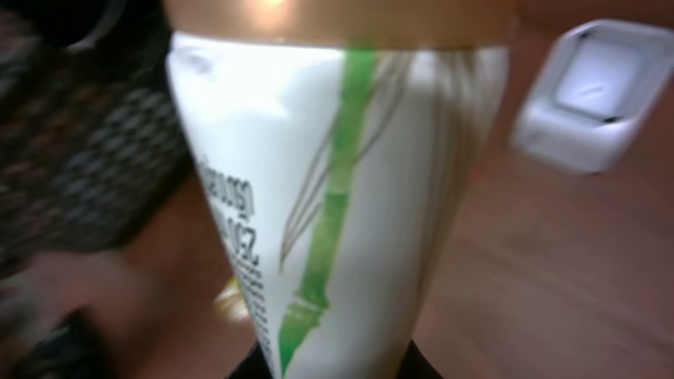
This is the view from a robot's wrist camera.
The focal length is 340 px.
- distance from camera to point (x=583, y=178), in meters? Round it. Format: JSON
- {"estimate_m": 0.36}
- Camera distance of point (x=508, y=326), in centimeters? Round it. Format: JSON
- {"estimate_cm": 34}
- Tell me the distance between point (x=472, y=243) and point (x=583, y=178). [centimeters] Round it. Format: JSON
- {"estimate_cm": 14}
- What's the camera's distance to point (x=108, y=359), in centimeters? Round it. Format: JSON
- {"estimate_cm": 50}
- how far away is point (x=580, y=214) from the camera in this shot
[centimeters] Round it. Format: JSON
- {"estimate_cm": 35}
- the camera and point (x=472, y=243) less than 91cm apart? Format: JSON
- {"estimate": true}
